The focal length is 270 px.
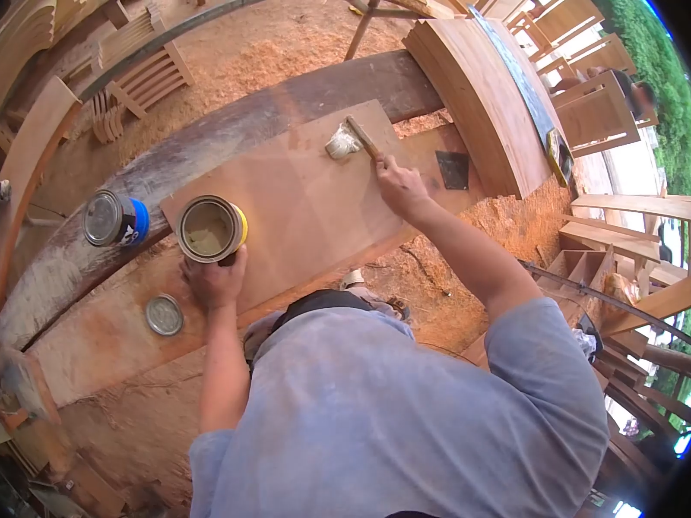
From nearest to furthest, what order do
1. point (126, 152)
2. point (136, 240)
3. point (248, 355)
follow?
point (136, 240)
point (248, 355)
point (126, 152)

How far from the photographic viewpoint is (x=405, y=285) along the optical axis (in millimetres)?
1429

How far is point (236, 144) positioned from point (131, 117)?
1255 mm

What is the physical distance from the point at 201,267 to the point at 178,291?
108 millimetres

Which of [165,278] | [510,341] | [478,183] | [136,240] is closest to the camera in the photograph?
[510,341]

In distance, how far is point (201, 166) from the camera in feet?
1.509

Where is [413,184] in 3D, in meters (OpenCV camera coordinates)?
(0.132, -0.141, 0.482)

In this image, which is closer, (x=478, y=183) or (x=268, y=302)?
(x=268, y=302)

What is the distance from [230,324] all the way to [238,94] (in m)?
1.308

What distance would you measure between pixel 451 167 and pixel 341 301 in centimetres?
42.2

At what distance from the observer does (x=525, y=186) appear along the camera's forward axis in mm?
517

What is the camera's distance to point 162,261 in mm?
460

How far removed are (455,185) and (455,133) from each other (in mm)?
143

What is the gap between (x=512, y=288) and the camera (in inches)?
11.80

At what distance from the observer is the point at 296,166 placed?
50.8 centimetres

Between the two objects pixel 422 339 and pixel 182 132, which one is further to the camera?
pixel 422 339

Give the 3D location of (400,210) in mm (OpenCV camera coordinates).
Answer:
(106, -91, 491)

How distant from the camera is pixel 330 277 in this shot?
1.823ft

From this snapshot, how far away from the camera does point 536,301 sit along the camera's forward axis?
0.256 metres

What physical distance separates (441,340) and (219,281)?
140.1cm

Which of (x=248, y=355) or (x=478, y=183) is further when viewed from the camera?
(x=478, y=183)

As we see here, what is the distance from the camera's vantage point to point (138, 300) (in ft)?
1.433

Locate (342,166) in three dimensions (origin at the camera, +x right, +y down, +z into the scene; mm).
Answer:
(-5, -192, 531)
